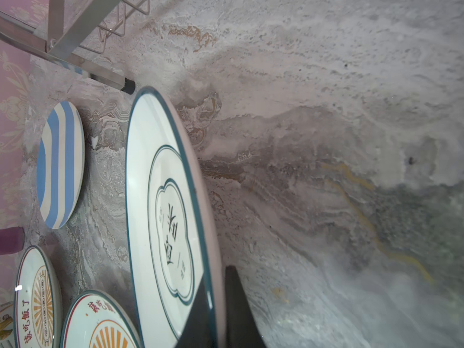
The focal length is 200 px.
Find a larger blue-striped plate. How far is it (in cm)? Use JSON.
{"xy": [60, 154], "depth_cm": 36.0}
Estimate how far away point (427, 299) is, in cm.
9.8
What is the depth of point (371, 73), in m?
0.116
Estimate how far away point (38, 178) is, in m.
0.402
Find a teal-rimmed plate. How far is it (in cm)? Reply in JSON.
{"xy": [173, 245], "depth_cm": 15.2}
